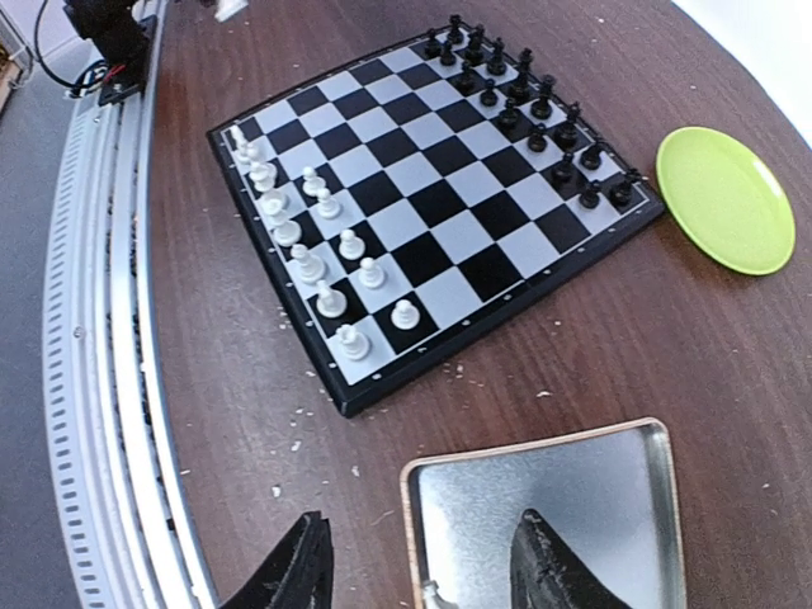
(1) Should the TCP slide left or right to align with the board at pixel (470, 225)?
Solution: Hmm, right.
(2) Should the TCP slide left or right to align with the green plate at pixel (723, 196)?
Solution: Hmm, right.
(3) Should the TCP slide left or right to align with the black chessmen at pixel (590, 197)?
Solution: Hmm, right.
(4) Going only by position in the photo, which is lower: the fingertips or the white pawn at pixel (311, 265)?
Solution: The fingertips are lower in the photo.
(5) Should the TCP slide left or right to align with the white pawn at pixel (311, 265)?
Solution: Hmm, left.
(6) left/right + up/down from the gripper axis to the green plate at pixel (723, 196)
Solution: To center the green plate at pixel (723, 196) on the tool axis, the gripper moves 27.1 centimetres to the right and 5.0 centimetres up.
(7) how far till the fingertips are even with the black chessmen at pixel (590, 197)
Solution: About 23.0 centimetres.
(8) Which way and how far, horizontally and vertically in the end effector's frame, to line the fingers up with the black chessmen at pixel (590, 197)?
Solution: You'd move 12.6 centimetres to the right and 4.1 centimetres up.
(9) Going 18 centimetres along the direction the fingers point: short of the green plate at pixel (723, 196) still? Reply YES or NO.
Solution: YES
